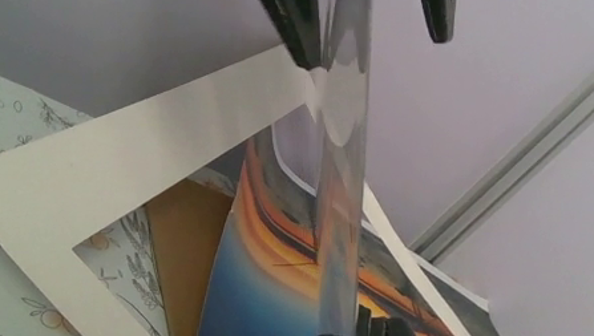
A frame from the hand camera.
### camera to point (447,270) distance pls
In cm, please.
70.7 centimeters.

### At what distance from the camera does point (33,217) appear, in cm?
26.5 centimeters.

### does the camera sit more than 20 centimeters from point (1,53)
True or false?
True.

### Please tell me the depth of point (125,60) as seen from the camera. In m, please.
0.438 meters.

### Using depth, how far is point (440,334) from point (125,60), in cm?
34.5 centimeters.

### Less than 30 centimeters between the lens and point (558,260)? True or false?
False.

